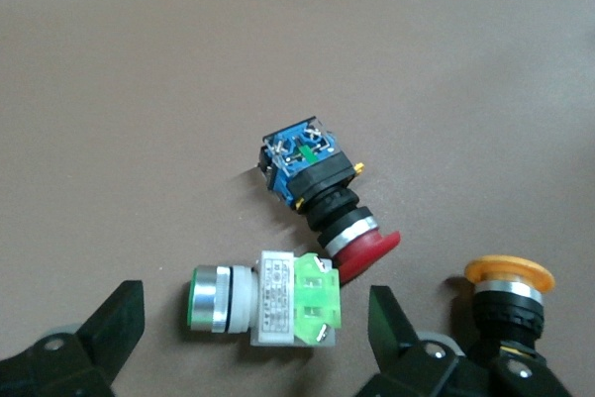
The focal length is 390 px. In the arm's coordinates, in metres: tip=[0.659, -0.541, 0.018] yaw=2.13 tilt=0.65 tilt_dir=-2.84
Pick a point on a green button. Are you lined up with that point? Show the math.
Green button: at (281, 297)
Spot straight below the gripper: (257, 308)
Offset right in the picture ~ 0.008 m
Offset up in the picture ~ 0.002 m
Picture right, in the arm's axes = (cos(yaw), sin(yaw)) = (cos(2.13), sin(2.13)) = (-0.531, 0.848)
Picture up, in the arm's axes = (-sin(yaw), cos(yaw)) = (-0.848, -0.531)
Move = offset right * picture right + offset up * picture up = 0.008 * (-0.531, 0.848) + 0.002 * (-0.848, -0.531) = (-0.006, 0.006) m
Goal = tip + move = (0.659, -0.541) + (-0.006, 0.006) = (0.653, -0.535) m
Length of the move = sqrt((-0.006)**2 + 0.006**2) = 0.008 m
Lined up (within 0.02 m)? 0.008 < 0.02, so yes
